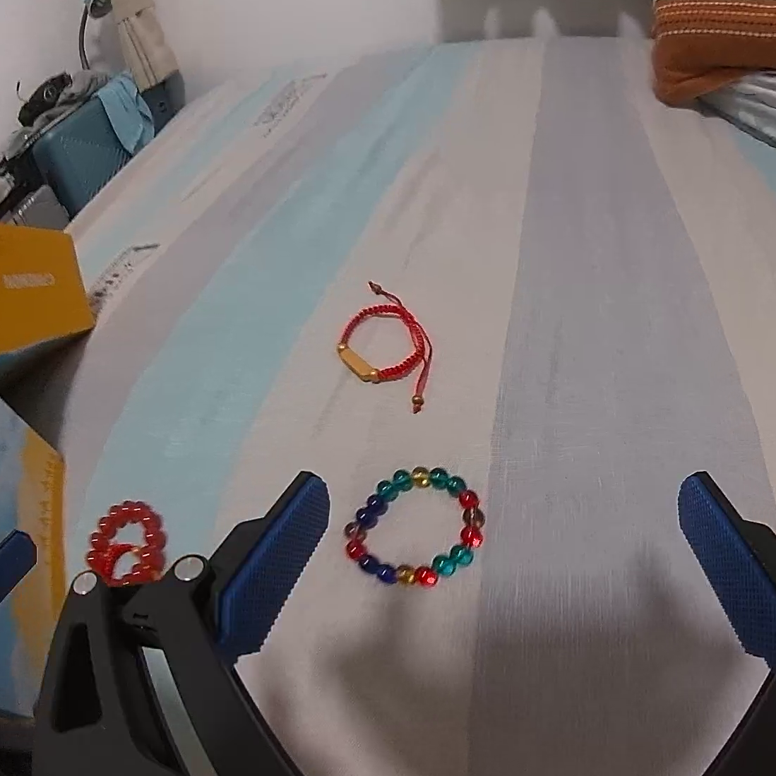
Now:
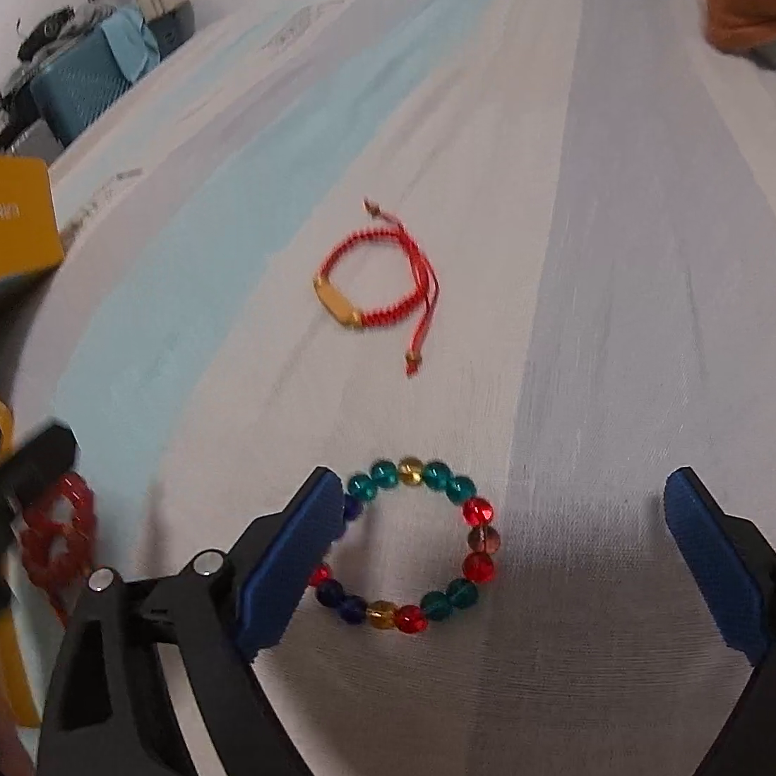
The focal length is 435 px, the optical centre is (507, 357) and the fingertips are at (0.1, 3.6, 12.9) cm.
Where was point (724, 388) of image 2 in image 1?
[643, 401]
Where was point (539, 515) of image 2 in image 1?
[511, 498]
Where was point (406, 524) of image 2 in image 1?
[419, 513]
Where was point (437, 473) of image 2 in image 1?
[439, 476]
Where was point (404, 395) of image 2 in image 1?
[413, 425]
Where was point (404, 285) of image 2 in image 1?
[407, 348]
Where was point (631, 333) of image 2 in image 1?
[573, 369]
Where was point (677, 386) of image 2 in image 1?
[607, 403]
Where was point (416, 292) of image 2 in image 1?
[416, 353]
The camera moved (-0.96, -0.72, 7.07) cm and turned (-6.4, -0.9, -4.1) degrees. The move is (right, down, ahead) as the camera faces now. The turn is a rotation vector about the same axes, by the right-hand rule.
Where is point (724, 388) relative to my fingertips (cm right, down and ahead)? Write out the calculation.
In image 1: (643, 401)
Lens distortion: too large to triangulate
Depth ≈ 16.4 cm
Right of the camera ≈ 9.0 cm
Down from the camera ≈ 1.3 cm
From the fingertips = (right, down, depth) − fingertips = (9.0, 1.3, 16.4) − (0.1, 3.6, 12.9) = (8.9, -2.3, 3.5) cm
Between the fingers? no
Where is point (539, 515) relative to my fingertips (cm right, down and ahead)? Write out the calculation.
In image 1: (511, 498)
Lens distortion: small
Corrected for the turn = (511, 498) rotated by (6.4, 0.9, 4.1) degrees = (510, 446)
Disparity in y = 446 − 515 = -69 px
Pixels from centre = 446 − 357 = 89 px
Depth = (focal length × move down − pixels from centre × move ahead) / disparity = (435 × (-0.72) − 89 × 7.07) / (-69) = (-313.2 − 629.23) / (-69) = -942.43 / (-69) = 13.7 cm
Right of the camera ≈ 1.0 cm
Down from the camera ≈ 5.2 cm
From the fingertips = (right, down, depth) − fingertips = (1.0, 5.2, 13.7) − (0.1, 3.6, 12.9) = (0.9, 1.6, 0.8) cm
Between the fingers? maybe
